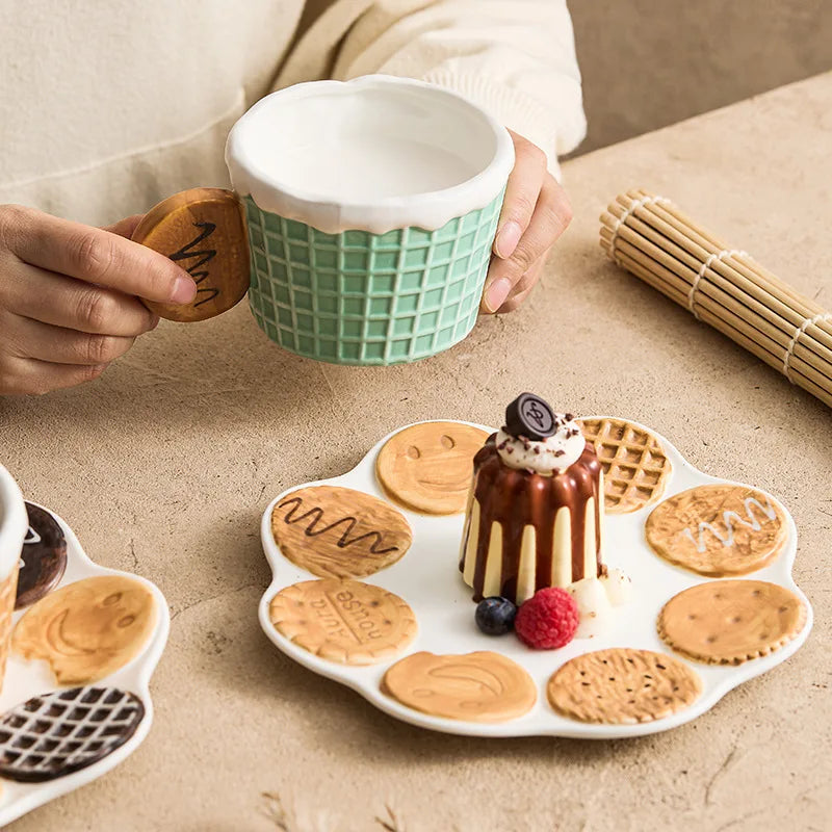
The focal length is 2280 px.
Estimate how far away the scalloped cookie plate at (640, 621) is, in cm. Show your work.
Edge pixels: (262, 594), (811, 607)
Physical span ~ 20.0 cm
Span in the image = sqrt((811 - 262)**2 + (607 - 594)**2) = 549 px
Depth = focal length * physical span / span in the image = 2280 * 20.0 / 549 = 83.1 cm
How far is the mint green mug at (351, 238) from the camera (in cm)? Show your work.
Edge pixels: (368, 76), (368, 367)
Physical span ~ 11.3 cm
Span in the image = 367 - 76 = 291 px
Depth = focal length * physical span / span in the image = 2280 * 11.3 / 291 = 88.5 cm
